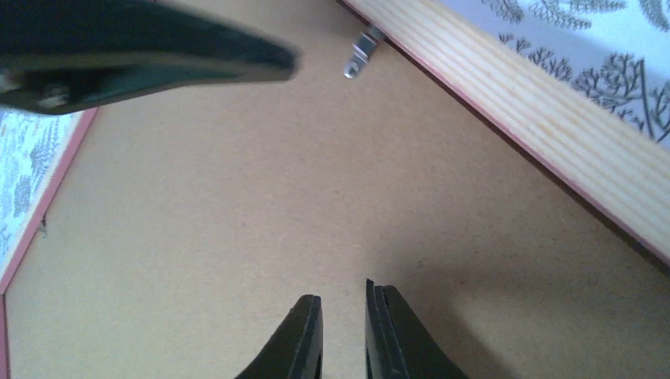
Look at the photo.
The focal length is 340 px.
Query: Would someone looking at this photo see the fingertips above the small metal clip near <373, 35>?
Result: No
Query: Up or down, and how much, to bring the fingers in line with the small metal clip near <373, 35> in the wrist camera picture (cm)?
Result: 7.0 centimeters up
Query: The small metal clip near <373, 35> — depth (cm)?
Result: Approximately 12.0 centimeters
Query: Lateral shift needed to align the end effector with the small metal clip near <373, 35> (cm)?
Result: 0.9 centimeters right
